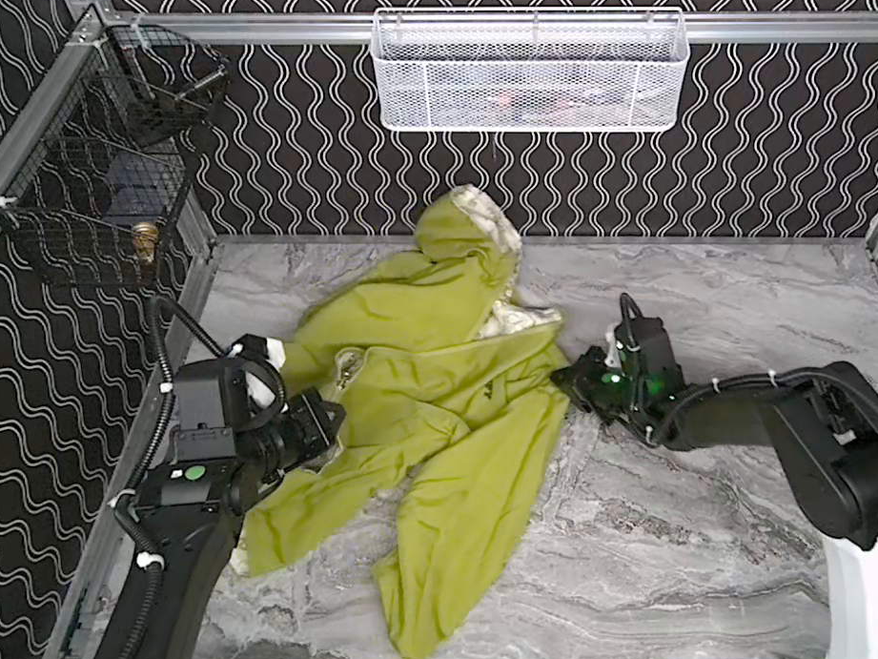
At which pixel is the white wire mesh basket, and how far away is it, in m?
(617, 79), 0.960 m
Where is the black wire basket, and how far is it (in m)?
(95, 179), 0.949 m
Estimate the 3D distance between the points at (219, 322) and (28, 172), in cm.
40.1
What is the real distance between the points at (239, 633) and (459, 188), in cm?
71.1
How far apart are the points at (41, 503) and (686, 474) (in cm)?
79.9
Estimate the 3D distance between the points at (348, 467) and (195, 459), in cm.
31.5
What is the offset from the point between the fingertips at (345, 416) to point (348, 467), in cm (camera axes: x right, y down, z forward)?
-1.7, 8.0, 9.4
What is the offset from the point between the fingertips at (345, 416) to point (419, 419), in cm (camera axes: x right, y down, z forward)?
7.3, 1.9, 11.2
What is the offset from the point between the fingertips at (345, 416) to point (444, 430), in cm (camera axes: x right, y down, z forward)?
10.6, 3.4, 11.0
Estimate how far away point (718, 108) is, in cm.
107.2
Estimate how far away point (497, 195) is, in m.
1.181
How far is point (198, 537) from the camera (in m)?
0.532
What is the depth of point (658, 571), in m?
0.874
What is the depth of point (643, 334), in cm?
81.9
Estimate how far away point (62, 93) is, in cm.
82.8
